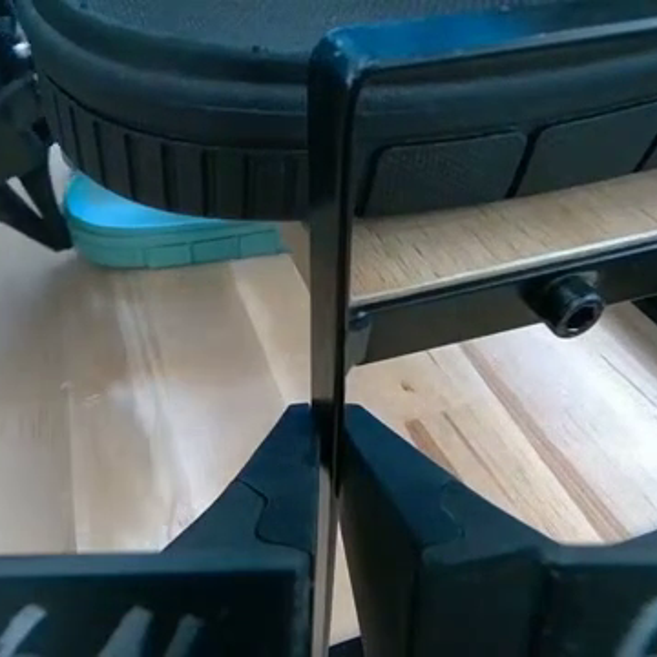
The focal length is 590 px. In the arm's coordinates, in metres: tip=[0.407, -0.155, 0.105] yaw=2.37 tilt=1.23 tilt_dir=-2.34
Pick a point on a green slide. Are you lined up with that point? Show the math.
Green slide: pixel (159, 232)
Going straight down, the gripper lands: below the picture
Offset right in the picture: about -0.074 m
Offset up in the picture: about 0.204 m
Picture right, in the arm's axes = (cos(yaw), sin(yaw)) = (cos(2.37), sin(2.37)) = (-0.717, 0.697)
Picture up, in the arm's axes = (-sin(yaw), cos(yaw)) = (-0.697, -0.717)
Move = offset right * picture right + offset up * picture up = -0.074 * (-0.717, 0.697) + 0.204 * (-0.697, -0.717) = (-0.089, -0.198) m
Goal = tip + move = (0.407, -0.155) + (-0.089, -0.198) = (0.318, -0.353) m
Distance to move = sqrt((-0.089)^2 + (-0.198)^2) = 0.217 m
Lined up (within 0.02 m)? 0.217 >= 0.02, so no
